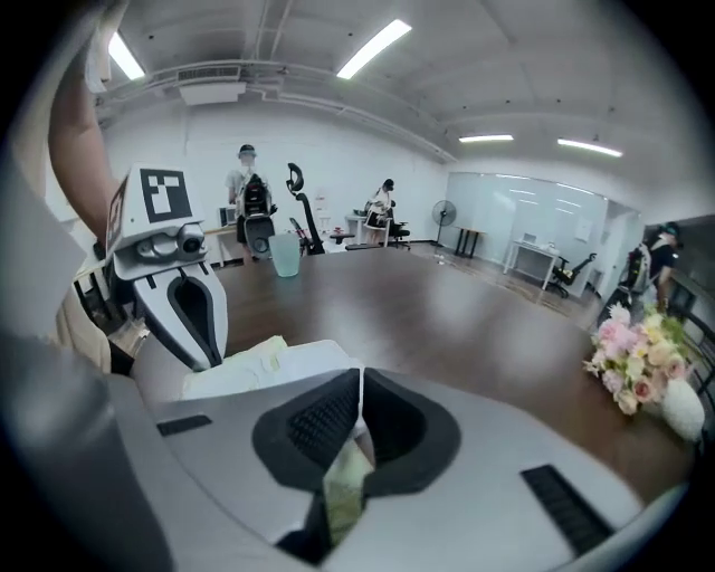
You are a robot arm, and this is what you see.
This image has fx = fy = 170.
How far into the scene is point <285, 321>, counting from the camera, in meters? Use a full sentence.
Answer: The camera is separated from point <285, 321> by 0.26 meters.
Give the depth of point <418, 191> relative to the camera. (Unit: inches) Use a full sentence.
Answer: From the viewpoint of this photo, point <418, 191> is 166 inches away.
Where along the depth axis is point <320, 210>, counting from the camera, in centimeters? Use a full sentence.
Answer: The camera is separated from point <320, 210> by 317 centimeters.
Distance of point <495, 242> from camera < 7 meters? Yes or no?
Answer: yes
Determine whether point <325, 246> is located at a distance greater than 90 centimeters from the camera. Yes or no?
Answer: yes
